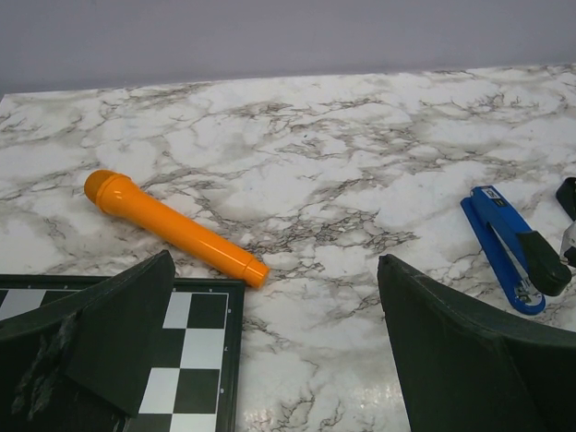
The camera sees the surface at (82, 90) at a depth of 22 in.
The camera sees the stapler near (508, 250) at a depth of 16 in.
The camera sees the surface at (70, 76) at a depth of 22 in.
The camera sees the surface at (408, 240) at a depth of 17 in.
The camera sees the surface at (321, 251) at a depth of 16 in.
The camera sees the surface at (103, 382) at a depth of 4 in.
